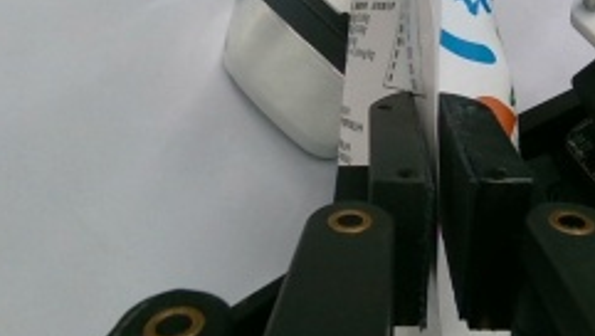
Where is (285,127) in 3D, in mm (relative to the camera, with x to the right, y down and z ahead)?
(-4, -17, 223)

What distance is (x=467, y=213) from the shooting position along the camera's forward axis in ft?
0.25

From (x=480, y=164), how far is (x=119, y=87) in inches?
7.05

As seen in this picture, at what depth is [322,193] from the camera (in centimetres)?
22.8

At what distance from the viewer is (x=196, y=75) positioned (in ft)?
0.77

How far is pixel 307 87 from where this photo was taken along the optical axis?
0.19 m

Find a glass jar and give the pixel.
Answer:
(299,21)

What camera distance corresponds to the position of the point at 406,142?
0.298ft

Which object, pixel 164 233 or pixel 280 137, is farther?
pixel 280 137

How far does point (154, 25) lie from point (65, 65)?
0.04 metres

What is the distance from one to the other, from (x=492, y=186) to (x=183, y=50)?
0.616ft

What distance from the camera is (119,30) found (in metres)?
0.23

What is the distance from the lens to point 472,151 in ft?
0.27

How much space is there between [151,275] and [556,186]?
14.3 centimetres

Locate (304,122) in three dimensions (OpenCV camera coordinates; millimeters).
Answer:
(4, -18, 212)

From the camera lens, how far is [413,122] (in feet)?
0.32

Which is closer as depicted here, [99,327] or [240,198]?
[99,327]

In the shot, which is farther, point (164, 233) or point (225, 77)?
point (225, 77)
